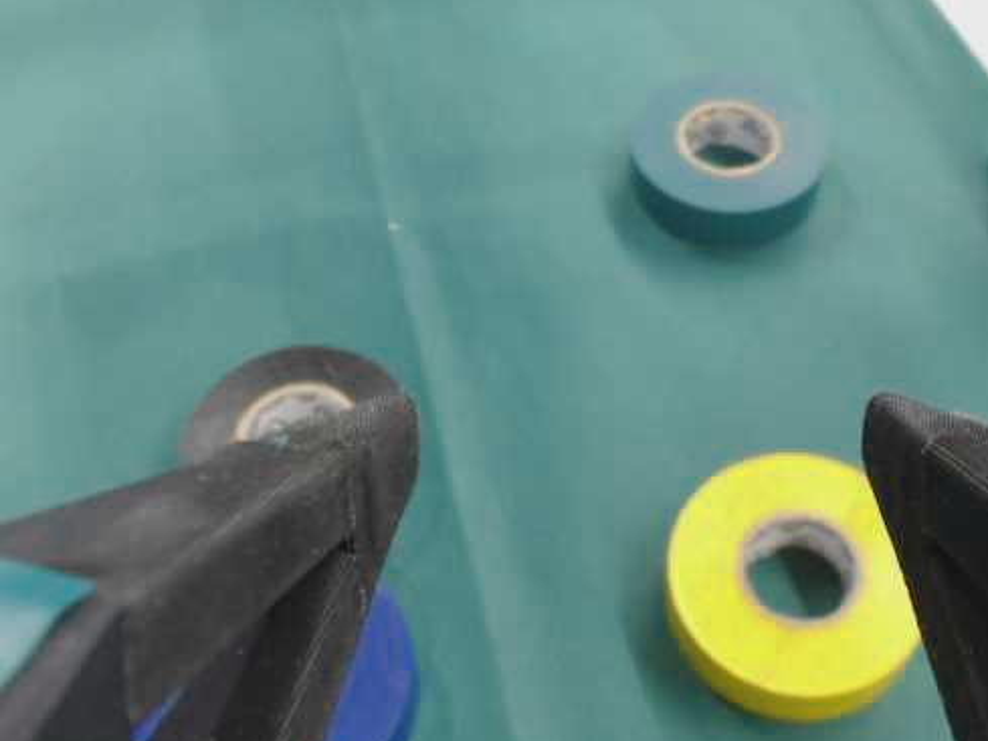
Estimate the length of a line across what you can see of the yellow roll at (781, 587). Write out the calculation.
Physical size ≈ 7.8 cm
Edges: (740, 462), (825, 717)
Size in the image = sqrt((825 - 740)^2 + (717 - 462)^2) = 269 px
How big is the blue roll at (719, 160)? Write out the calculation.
Physical size ≈ 6.9 cm
Edges: (631, 154), (823, 168)
Size in the image = sqrt((823 - 631)^2 + (168 - 154)^2) = 193 px
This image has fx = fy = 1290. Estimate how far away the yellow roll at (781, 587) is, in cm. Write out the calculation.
Distance = focal length * physical size / size in the image = 1290 * 7.8 / 269 = 37.4 cm
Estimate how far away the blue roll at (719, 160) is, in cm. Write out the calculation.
Distance = focal length * physical size / size in the image = 1290 * 6.9 / 193 = 46.1 cm
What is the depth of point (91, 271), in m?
0.44
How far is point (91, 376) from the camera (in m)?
0.42
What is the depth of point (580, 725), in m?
0.36
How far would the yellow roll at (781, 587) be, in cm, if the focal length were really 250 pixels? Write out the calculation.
Distance = focal length * physical size / size in the image = 250 * 7.8 / 269 = 7.2 cm
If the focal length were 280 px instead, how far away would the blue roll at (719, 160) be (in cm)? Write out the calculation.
Distance = focal length * physical size / size in the image = 280 * 6.9 / 193 = 10.0 cm
